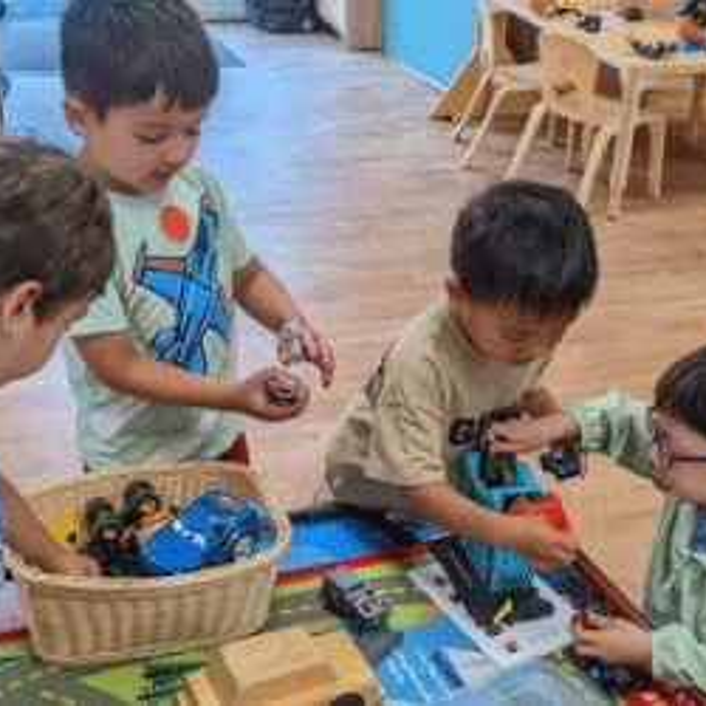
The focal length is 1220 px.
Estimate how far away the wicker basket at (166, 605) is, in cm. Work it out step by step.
Endpoints: (13, 577), (292, 536)
Real size ~ 27.1 cm
Apparent size = sqrt((292 - 13)**2 + (577 - 536)**2) = 282 px
Distance from the camera = focal length * real size / apparent size = 1220 * 27.1 / 282 = 117.2 cm
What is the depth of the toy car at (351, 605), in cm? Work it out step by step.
Endpoints: (323, 577), (388, 629)
Real size ~ 8.6 cm
Apparent size = sqrt((388 - 323)**2 + (629 - 577)**2) = 83 px
Distance from the camera = focal length * real size / apparent size = 1220 * 8.6 / 83 = 126.4 cm
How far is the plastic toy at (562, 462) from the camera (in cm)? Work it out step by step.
Endpoints: (538, 460), (585, 460)
Real size ~ 5.4 cm
Apparent size = 585 - 538 = 47 px
Distance from the camera = focal length * real size / apparent size = 1220 * 5.4 / 47 = 140.2 cm
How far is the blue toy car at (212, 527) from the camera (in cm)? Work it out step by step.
Endpoints: (136, 559), (266, 513)
Real size ~ 14.1 cm
Apparent size = sqrt((266 - 136)**2 + (559 - 513)**2) = 138 px
Distance from the camera = focal length * real size / apparent size = 1220 * 14.1 / 138 = 124.7 cm
